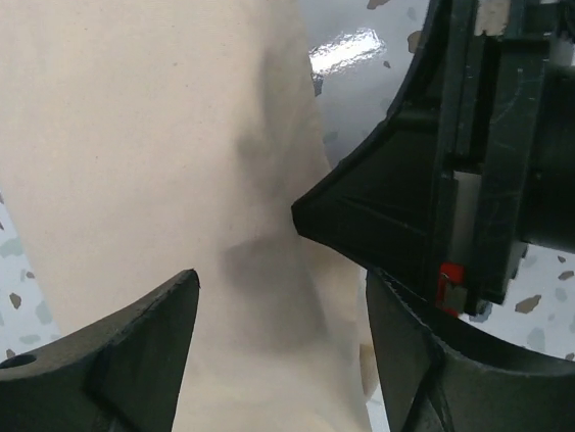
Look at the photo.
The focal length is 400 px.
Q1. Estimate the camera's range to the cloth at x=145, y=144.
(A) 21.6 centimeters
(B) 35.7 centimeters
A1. (A) 21.6 centimeters

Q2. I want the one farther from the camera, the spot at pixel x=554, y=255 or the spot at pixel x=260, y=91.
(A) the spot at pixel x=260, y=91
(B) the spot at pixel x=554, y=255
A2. (B) the spot at pixel x=554, y=255

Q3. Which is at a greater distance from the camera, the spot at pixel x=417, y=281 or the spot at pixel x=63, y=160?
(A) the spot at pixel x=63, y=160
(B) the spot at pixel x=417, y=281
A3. (A) the spot at pixel x=63, y=160

